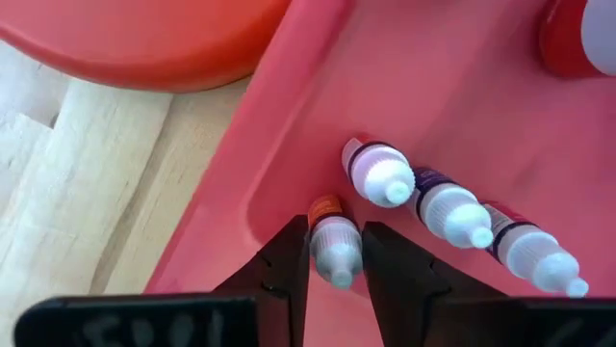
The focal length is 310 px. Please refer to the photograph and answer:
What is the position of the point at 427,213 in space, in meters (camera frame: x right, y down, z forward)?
(0.038, 0.012, 0.100)

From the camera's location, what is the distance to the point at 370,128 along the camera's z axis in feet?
0.408

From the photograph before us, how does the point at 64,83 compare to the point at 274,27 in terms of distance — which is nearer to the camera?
the point at 274,27

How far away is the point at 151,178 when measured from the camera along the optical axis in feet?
0.423

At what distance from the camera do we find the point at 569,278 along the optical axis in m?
0.092

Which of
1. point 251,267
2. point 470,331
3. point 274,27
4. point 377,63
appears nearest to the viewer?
point 470,331

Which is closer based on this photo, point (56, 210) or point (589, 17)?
point (589, 17)

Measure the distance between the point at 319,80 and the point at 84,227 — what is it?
4.68 inches

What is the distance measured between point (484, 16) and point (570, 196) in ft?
0.276

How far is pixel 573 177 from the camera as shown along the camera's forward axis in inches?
5.12

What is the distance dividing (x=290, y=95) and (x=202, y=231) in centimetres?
6.9

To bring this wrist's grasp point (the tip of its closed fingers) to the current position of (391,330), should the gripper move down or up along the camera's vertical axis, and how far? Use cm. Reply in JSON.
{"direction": "down", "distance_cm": 2.0}

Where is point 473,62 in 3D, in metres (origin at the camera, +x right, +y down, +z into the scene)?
(0.062, -0.044, 0.118)

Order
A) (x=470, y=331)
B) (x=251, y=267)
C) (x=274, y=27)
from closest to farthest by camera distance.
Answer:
(x=470, y=331)
(x=251, y=267)
(x=274, y=27)

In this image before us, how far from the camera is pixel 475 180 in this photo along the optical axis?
0.130 meters

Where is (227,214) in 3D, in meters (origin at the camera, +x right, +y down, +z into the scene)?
(-0.035, 0.016, 0.133)

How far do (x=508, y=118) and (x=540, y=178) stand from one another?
0.031 metres

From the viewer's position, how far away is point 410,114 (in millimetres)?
123

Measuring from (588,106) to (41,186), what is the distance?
8.88 inches

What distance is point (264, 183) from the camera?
0.130 metres

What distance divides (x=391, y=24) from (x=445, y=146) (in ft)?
0.171

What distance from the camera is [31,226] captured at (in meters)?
0.134

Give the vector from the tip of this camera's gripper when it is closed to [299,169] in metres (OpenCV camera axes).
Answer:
(-0.015, -0.022, 0.019)

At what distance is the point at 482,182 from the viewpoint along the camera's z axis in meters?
0.130

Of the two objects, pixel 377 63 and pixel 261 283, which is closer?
pixel 261 283

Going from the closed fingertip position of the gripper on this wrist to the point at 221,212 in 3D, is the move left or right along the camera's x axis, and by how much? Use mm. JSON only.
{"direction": "left", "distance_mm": 48}

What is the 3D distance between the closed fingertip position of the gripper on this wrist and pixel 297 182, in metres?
0.030
